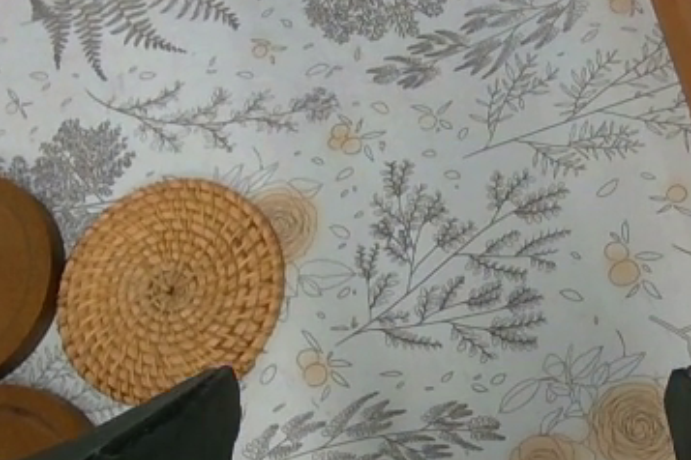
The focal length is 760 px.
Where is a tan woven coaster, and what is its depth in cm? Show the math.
Position in the image: (171, 294)
Endpoints: (58, 317), (280, 258)
Size in pixels = √((280 - 58)² + (317 - 258)²) = 230 px
Real size ≈ 10.7 cm
Distance from the camera = focal length × real size / size in pixels = 760 × 10.7 / 230 = 35.4 cm
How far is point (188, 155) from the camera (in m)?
0.361
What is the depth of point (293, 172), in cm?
35.2
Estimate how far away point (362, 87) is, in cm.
35.9
